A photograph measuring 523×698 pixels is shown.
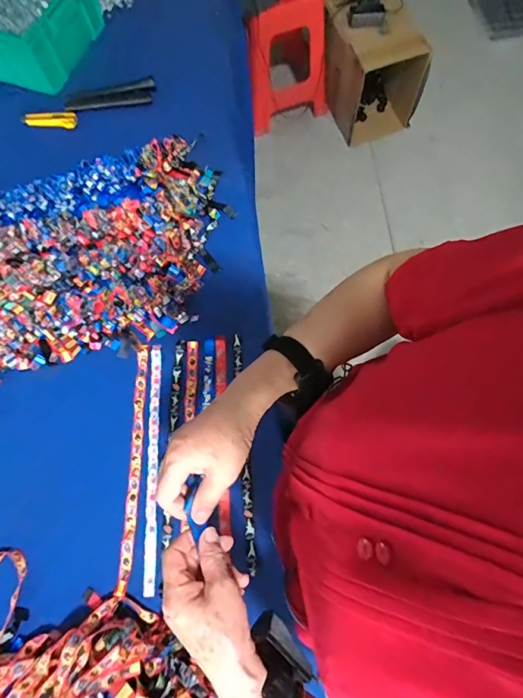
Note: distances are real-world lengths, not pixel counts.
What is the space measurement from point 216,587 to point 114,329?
0.588 meters

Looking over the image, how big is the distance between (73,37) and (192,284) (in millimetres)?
742

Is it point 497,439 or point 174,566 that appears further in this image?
point 174,566

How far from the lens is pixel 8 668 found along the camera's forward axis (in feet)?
2.121

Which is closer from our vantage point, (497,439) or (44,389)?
(497,439)

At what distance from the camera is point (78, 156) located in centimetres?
96.6

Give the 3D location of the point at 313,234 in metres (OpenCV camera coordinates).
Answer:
(0.230, -0.500, 1.683)

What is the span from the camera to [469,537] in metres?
0.198

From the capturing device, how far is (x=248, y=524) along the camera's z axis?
72.9 centimetres

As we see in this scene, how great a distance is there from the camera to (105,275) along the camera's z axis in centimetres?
85.5

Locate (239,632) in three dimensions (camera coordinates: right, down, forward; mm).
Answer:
(-19, 253, 360)

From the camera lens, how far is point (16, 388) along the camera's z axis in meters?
0.833

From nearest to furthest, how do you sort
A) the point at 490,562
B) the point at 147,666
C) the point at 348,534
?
1. the point at 490,562
2. the point at 348,534
3. the point at 147,666

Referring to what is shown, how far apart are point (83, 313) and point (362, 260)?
121.7cm

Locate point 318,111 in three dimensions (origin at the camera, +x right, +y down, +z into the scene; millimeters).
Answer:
(277, -1143, 1842)

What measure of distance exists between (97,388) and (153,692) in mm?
545

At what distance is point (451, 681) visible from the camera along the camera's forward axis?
190mm

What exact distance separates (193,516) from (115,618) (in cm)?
44.4

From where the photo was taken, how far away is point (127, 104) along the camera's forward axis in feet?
3.274

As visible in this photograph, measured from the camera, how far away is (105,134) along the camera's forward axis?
985 mm

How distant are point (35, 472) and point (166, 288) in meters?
0.470

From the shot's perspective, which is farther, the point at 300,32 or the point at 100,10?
the point at 300,32

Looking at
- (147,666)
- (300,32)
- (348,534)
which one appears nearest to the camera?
(348,534)
